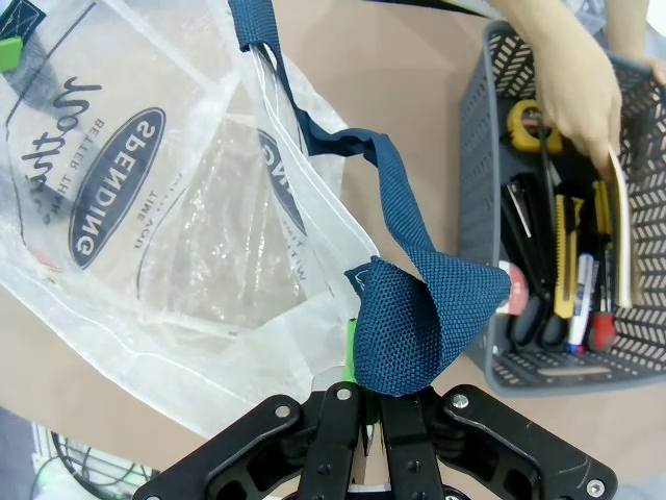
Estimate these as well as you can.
point 78,483 depth value (centimetres)	73.8
point 459,234 depth value (centimetres)	36.6
depth reading for point 122,398 (centimetres)	36.1
point 120,431 distance from viewpoint (centimetres)	35.6
point 421,54 camera distance (centimetres)	39.5
point 521,271 depth estimate (centimetres)	36.6
Euclidean distance point 421,54 to point 120,431 (centimetres)	56.5
point 118,419 depth (from camera) (centimetres)	35.8
